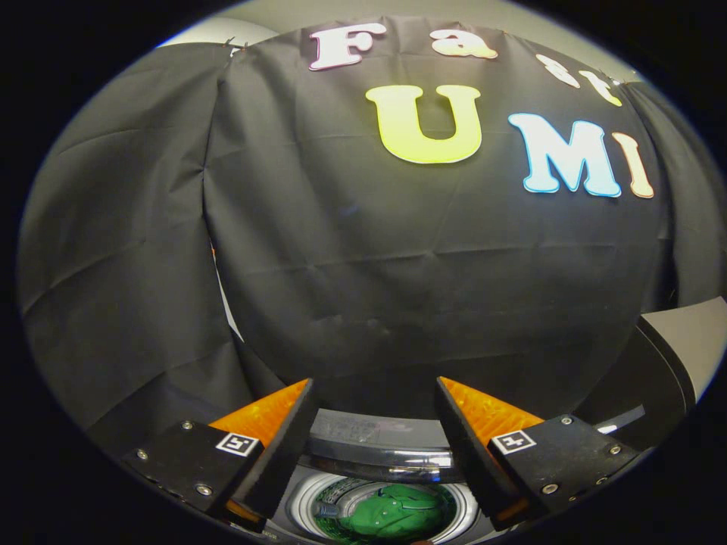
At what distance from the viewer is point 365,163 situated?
1.996 ft

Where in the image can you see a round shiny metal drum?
(302,507)

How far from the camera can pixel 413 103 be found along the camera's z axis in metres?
0.545

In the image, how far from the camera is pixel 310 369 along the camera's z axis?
726 millimetres

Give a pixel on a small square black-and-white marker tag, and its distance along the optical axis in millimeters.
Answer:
[237,443], 62 millimeters

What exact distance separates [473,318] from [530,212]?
15.66 inches

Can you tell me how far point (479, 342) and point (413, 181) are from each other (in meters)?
0.579

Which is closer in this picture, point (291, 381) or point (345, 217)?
point (345, 217)

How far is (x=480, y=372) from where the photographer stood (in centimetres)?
69.7

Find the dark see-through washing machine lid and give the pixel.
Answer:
(374, 443)

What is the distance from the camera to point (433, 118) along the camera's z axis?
1.827ft

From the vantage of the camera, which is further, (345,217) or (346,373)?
(346,373)

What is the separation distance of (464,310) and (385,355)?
0.287m

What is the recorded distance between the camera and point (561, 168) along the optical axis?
49.2cm

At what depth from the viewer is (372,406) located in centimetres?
77.5

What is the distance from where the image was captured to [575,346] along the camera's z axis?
1.966 feet

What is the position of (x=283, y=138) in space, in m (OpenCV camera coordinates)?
(-0.230, -0.429, 0.574)

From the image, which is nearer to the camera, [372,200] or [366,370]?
[372,200]

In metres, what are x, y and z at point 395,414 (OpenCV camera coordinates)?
(0.111, 0.607, 0.779)

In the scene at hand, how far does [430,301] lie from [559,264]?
1.404 ft
